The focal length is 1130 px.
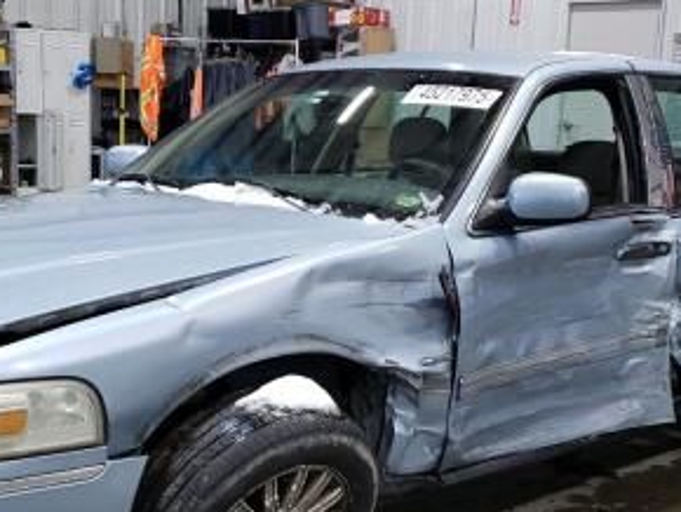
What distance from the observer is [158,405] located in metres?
2.32

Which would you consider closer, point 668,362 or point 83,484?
point 83,484

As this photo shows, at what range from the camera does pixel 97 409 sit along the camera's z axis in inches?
87.6

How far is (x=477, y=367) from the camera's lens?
296 cm

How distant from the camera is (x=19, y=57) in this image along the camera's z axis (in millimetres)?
11774

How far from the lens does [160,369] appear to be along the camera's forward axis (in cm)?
231

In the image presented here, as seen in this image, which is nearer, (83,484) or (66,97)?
(83,484)

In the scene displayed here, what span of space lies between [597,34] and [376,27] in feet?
8.65

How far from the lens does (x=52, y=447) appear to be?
85.2 inches

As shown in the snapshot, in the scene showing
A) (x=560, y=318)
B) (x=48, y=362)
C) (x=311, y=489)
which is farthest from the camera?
(x=560, y=318)

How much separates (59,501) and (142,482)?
23 centimetres

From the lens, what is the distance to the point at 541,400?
3.17m

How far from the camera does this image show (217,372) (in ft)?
7.93

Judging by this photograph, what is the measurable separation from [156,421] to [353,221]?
2.83 feet

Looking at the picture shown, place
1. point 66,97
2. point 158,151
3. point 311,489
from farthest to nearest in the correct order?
point 66,97 > point 158,151 > point 311,489

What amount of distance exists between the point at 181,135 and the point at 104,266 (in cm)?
141

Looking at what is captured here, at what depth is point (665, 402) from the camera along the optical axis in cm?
357

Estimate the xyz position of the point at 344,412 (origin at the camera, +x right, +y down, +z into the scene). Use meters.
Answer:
(0.01, 0.40, 2.90)

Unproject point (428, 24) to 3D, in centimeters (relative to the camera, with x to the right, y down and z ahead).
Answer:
(98, -260, 1306)

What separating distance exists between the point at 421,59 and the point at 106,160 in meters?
1.32

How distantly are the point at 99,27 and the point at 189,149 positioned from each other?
34.4ft

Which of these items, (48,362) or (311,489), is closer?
(48,362)

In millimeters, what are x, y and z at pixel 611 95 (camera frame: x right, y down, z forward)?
(830, -491, 3596)
